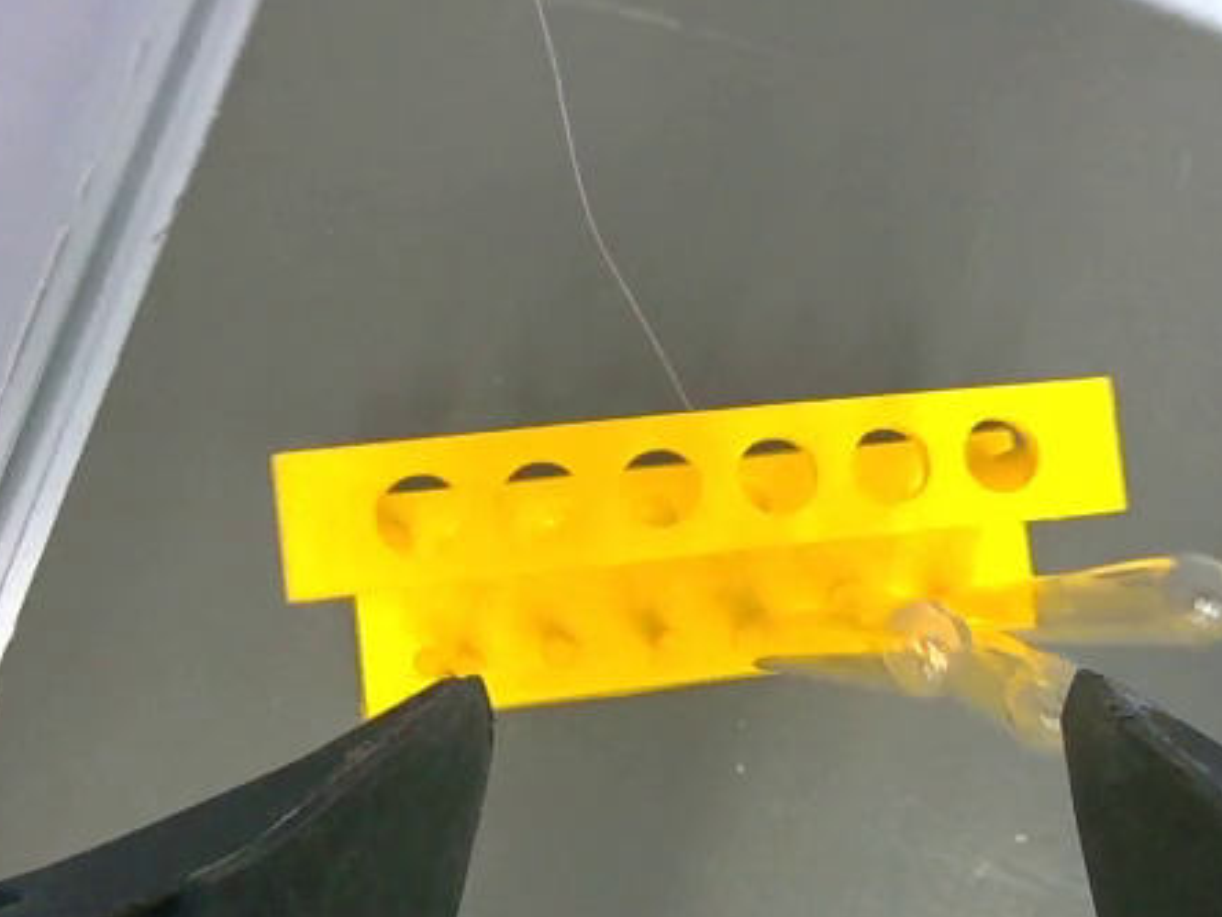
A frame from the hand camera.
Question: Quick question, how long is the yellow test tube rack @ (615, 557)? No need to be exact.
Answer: 226 millimetres

